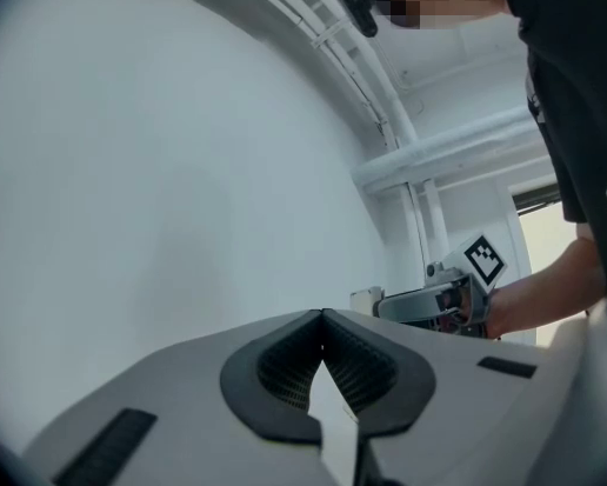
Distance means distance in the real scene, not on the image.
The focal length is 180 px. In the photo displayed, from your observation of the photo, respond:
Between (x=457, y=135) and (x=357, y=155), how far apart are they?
2.607ft

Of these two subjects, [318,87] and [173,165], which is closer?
[173,165]

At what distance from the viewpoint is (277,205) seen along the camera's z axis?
0.680 meters

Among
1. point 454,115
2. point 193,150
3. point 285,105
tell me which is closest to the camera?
point 193,150

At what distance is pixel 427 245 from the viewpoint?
1069 millimetres

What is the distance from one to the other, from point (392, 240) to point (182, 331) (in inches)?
59.83

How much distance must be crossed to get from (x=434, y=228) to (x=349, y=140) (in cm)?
97.4

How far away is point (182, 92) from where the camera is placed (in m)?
0.429

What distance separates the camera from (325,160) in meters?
0.986

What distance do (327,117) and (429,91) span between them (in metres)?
1.144

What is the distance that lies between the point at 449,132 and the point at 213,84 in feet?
4.157

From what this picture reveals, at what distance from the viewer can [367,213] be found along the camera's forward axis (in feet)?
4.240

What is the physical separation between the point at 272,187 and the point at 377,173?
84.5cm

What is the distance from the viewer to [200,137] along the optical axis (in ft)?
1.579

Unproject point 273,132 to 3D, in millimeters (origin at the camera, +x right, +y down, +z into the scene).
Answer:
(-146, -499, 721)

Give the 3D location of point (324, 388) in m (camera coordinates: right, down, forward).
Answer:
(0.074, 0.641, 0.659)

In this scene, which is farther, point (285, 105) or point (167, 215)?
point (285, 105)

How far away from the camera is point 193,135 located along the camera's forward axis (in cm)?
46.4

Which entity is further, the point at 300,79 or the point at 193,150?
the point at 300,79

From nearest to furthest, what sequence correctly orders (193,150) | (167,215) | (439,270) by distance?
(439,270) < (167,215) < (193,150)

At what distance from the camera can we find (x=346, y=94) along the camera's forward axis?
4.596 feet

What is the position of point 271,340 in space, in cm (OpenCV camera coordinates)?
(-1.5, 4.4, 7.6)

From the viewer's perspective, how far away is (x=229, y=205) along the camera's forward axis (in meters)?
0.540
